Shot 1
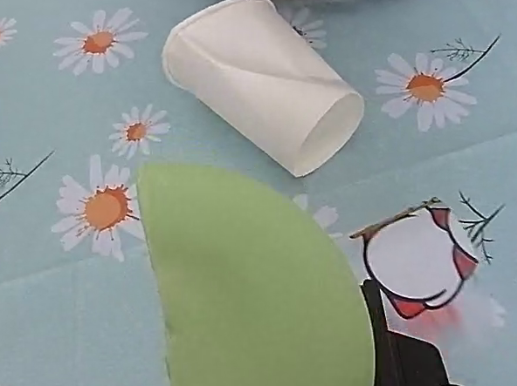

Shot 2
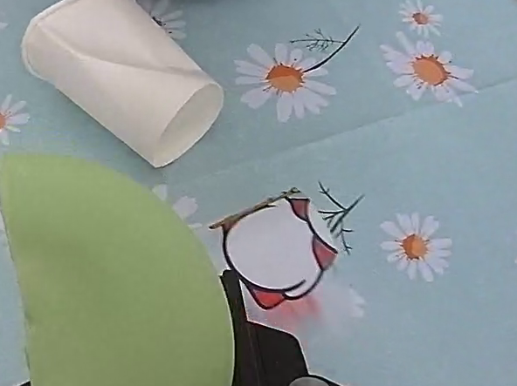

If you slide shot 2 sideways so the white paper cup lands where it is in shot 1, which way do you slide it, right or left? right
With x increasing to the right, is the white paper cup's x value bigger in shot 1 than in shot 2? yes
